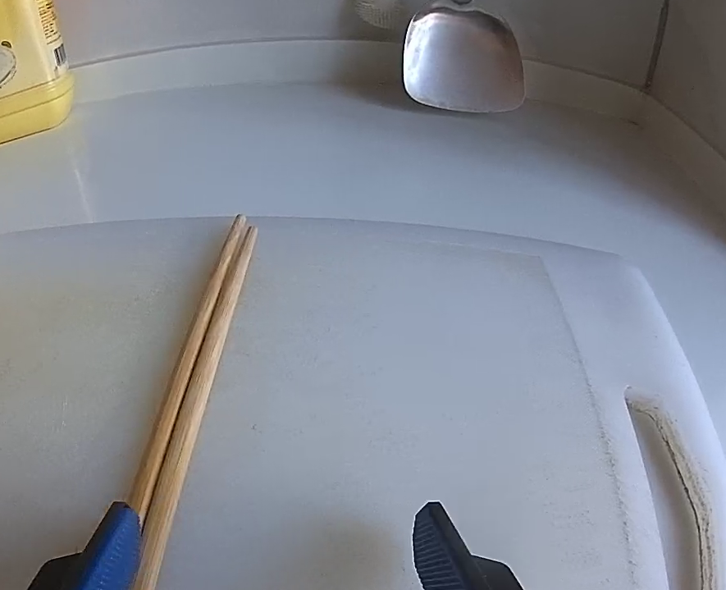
Given the spot at pixel <391, 221> and the white cutting board near <357, 412>, return the one farther from the camera. -> The spot at pixel <391, 221>.
Estimate the distance that separates the white cutting board near <357, 412> and the spot at pixel <39, 70>. Answer in mm. -> 379 millimetres or so.
The spot at pixel <597, 492> and the spot at pixel <573, 66>: which one is nearer to the camera? -> That would be the spot at pixel <597, 492>.
